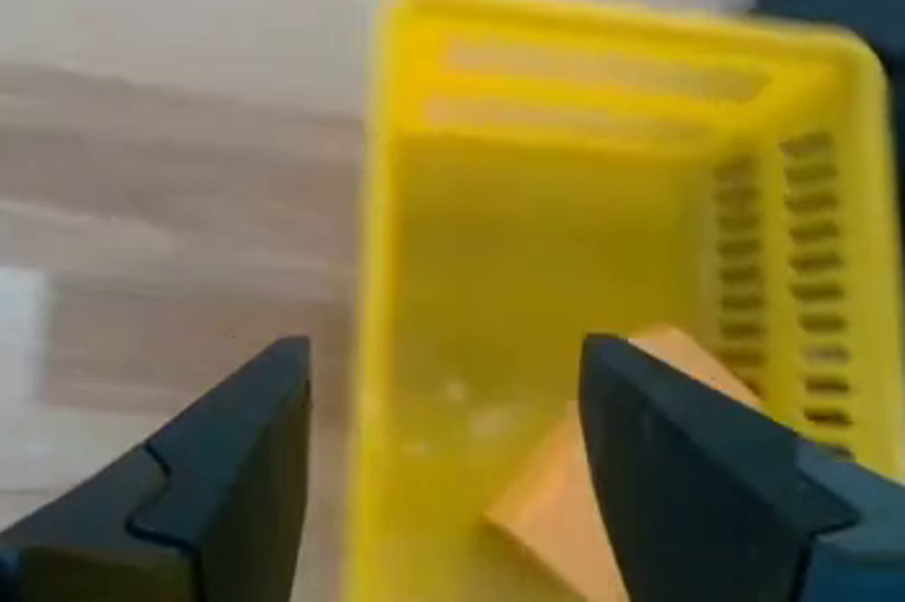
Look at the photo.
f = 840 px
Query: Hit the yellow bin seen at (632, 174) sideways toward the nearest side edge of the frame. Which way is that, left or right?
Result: right
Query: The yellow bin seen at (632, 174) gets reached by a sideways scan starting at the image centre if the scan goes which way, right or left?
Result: right
